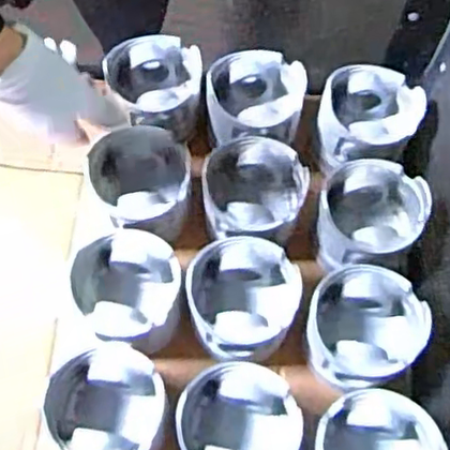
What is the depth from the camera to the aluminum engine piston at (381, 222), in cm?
61.6
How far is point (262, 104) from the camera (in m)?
0.642
